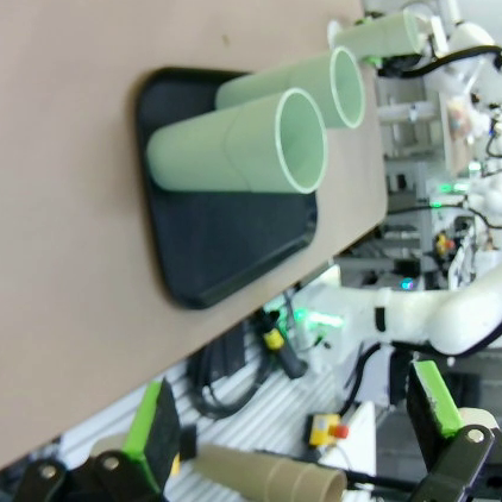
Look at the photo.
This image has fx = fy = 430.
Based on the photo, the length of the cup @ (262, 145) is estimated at 17.0 cm.
